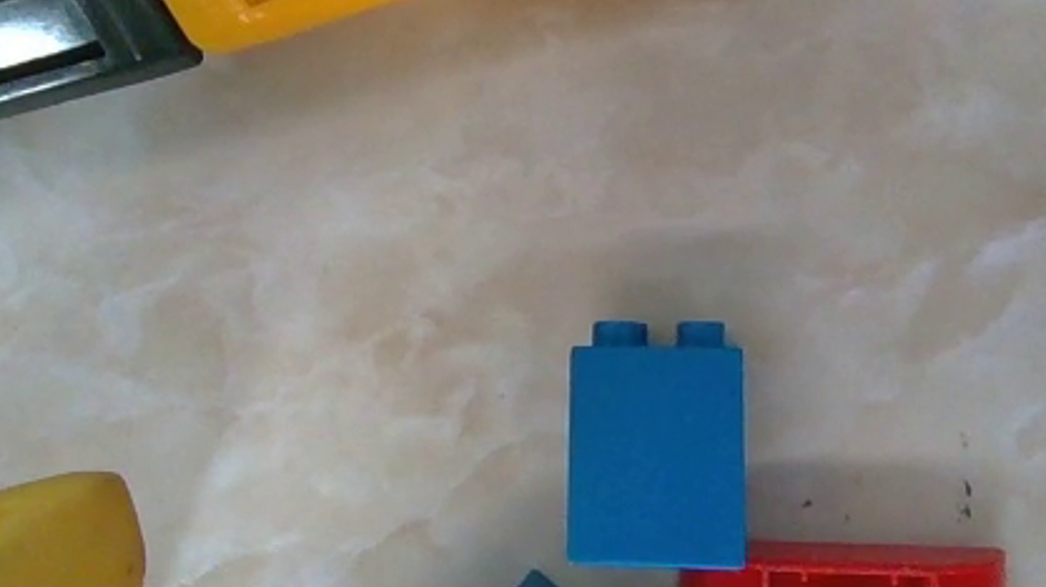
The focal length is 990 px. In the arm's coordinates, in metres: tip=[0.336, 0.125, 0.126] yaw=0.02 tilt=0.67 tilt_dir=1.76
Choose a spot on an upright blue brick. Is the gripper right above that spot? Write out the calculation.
Upright blue brick: pixel (655, 450)
Going straight down, the gripper lands at: (687, 445)
Offset right in the image: about -0.005 m
Offset up in the image: about -0.001 m
Image right, in the arm's axes = (cos(yaw), sin(yaw)) = (cos(0.02), sin(0.02)) = (1.000, 0.020)
Image up, in the arm's axes = (-sin(yaw), cos(yaw)) = (-0.020, 1.000)
Move = offset right * image right + offset up * image up = -0.005 * (1.000, 0.020) + (-0.001) * (-0.020, 1.000) = (-0.005, -0.001) m
New position = tip + move = (0.336, 0.125) + (-0.005, -0.001) = (0.331, 0.124) m
Distance to move = sqrt((-0.005)^2 + (-0.001)^2) = 0.005 m
Lined up (within 0.02 m)? 0.005 < 0.02, so yes
